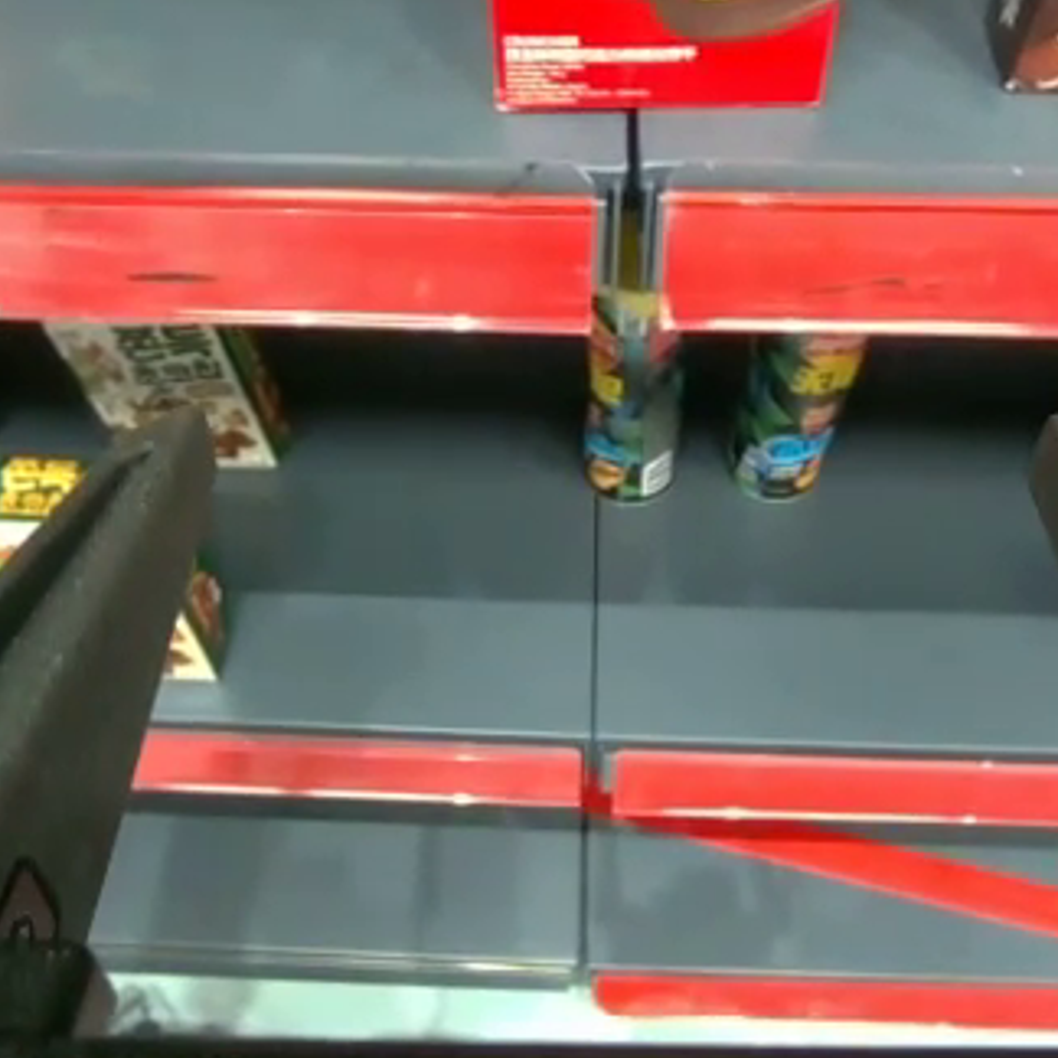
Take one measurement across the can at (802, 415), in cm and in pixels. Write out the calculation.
True span ≈ 6.1 cm
Endpoints: (743, 400), (835, 424)
Span in pixels = √((835 - 743)² + (424 - 400)²) = 95 px
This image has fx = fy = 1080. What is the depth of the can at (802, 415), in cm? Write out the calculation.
Distance = focal length · true span / span in pixels = 1080 · 6.1 / 95 = 69.3 cm
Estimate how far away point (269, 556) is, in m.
0.73
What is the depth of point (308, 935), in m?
0.99
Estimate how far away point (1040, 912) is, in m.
0.99
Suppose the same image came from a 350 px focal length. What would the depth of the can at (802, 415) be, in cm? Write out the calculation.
Distance = focal length · true span / span in pixels = 350 · 6.1 / 95 = 22.5 cm
